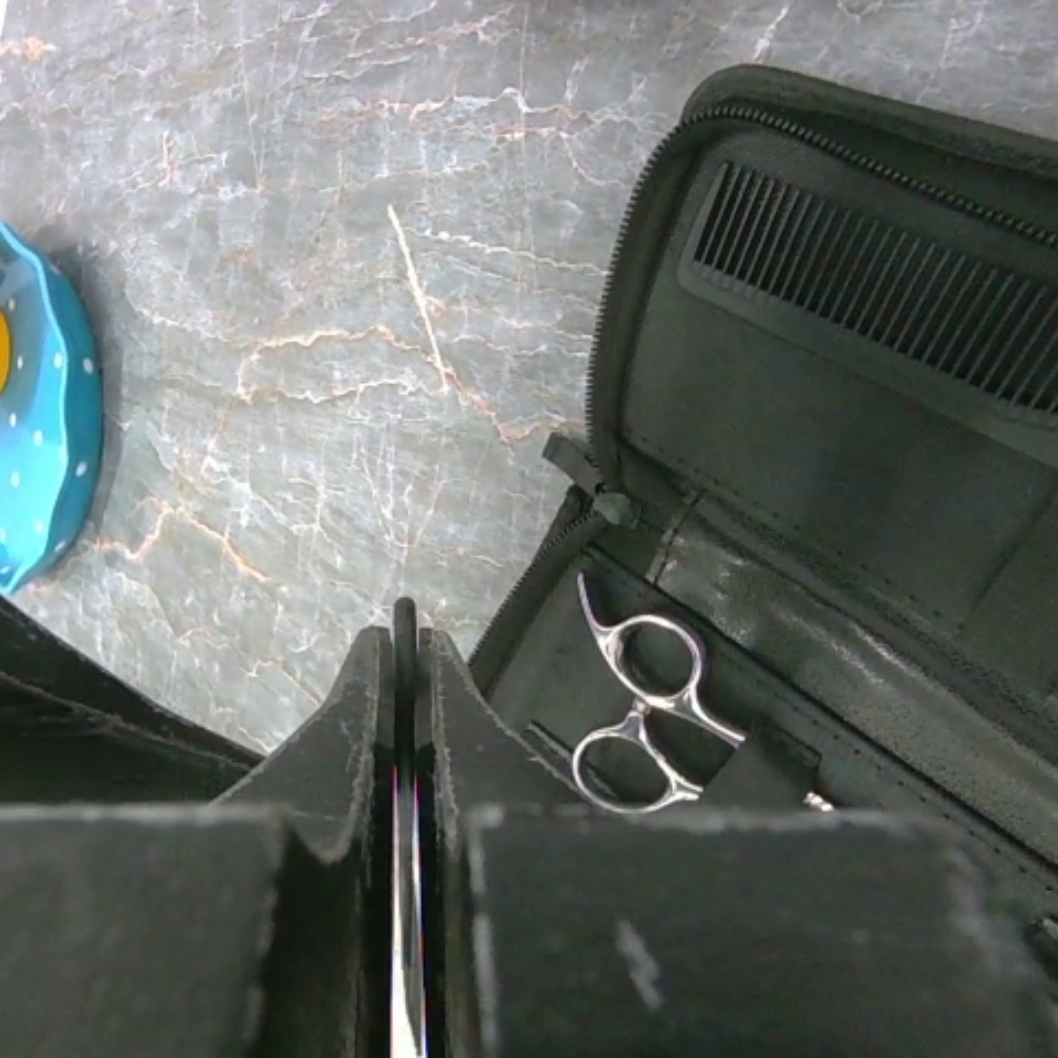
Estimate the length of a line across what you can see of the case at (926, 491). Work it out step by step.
Actual span ≈ 13.9 cm
Edge pixels: (822, 792), (1047, 142)
Span in pixels = sqrt((1047 - 822)^2 + (792 - 142)^2) = 688 px
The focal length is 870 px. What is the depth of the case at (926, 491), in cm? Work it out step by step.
Depth = focal length * actual span / span in pixels = 870 * 13.9 / 688 = 17.6 cm
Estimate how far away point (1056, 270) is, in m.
0.146
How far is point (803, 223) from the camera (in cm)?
17.5
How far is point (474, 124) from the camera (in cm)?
26.8
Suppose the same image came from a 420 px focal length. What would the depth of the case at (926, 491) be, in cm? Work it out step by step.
Depth = focal length * actual span / span in pixels = 420 * 13.9 / 688 = 8.5 cm
